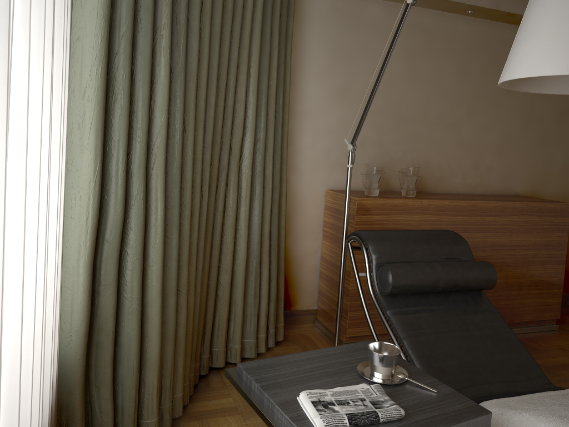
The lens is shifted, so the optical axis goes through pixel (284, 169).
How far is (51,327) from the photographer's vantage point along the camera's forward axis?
1157mm

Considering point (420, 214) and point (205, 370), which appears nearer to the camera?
point (205, 370)

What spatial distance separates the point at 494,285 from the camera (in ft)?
7.27

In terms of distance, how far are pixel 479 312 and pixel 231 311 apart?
1.20 meters

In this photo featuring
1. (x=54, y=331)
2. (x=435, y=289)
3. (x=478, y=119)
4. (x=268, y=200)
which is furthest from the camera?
(x=478, y=119)

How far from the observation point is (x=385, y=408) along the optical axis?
48.5 inches

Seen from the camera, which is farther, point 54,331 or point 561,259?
point 561,259

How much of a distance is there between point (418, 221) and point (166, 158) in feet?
5.54

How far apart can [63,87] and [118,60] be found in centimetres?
41

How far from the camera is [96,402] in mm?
1679

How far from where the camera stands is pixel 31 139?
32.0 inches

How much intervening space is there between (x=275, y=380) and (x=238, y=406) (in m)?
0.95

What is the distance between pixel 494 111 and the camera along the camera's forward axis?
3644 millimetres

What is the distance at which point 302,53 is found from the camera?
3.08 metres

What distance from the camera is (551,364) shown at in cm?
286

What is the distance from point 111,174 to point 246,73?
1001mm

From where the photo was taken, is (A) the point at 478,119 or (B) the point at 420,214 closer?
(B) the point at 420,214

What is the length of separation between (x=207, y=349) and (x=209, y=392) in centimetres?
20

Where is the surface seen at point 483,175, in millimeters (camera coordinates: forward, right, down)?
(3655, 1479, 50)

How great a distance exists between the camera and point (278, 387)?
1.34 m

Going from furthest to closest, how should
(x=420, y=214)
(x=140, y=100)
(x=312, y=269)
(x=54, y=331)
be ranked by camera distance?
(x=312, y=269) > (x=420, y=214) > (x=140, y=100) > (x=54, y=331)

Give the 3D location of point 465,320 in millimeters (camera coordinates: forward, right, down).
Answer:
(2096, 775, 645)

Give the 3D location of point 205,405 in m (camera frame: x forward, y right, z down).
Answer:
(2.18, -0.35, 1.05)
